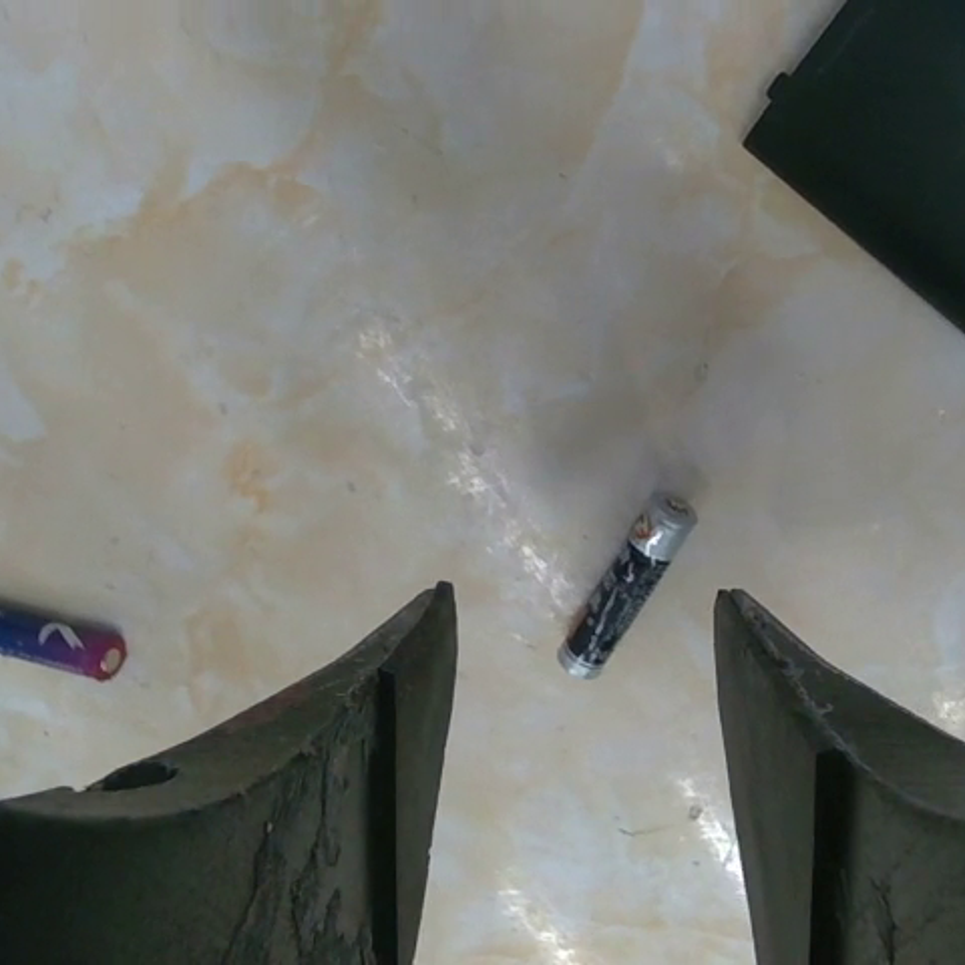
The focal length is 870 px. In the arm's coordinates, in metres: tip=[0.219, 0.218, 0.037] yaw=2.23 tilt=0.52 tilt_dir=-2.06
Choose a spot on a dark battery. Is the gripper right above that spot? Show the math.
Dark battery: pixel (662, 523)
Spot straight below the gripper: (610, 553)
Offset right in the picture ≈ 0.011 m
Offset up in the picture ≈ 0.007 m
Picture right, in the arm's axes = (cos(yaw), sin(yaw)) = (cos(2.23), sin(2.23)) = (-0.612, 0.790)
Picture up, in the arm's axes = (-sin(yaw), cos(yaw)) = (-0.790, -0.612)
Move = offset right * picture right + offset up * picture up = 0.011 * (-0.612, 0.790) + 0.007 * (-0.790, -0.612) = (-0.012, 0.004) m
Target = tip + move = (0.219, 0.218) + (-0.012, 0.004) = (0.207, 0.222) m
Length of the move = sqrt((-0.012)^2 + 0.004^2) = 0.013 m
Lined up (within 0.02 m)? 0.013 < 0.02, so yes
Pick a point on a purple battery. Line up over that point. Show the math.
Purple battery: pixel (83, 648)
Spot straight below the gripper: (610, 553)
Offset right in the picture ≈ -0.125 m
Offset up in the picture ≈ -0.039 m
Picture right, in the arm's axes = (cos(yaw), sin(yaw)) = (cos(2.23), sin(2.23)) = (-0.612, 0.790)
Picture up, in the arm's axes = (-sin(yaw), cos(yaw)) = (-0.790, -0.612)
Move = offset right * picture right + offset up * picture up = -0.125 * (-0.612, 0.790) + (-0.039) * (-0.790, -0.612) = (0.107, -0.075) m
Target = tip + move = (0.219, 0.218) + (0.107, -0.075) = (0.326, 0.143) m
Length of the move = sqrt(0.107^2 + (-0.075)^2) = 0.131 m
Lined up before the move (within 0.02 m)? 0.131 >= 0.02, so no
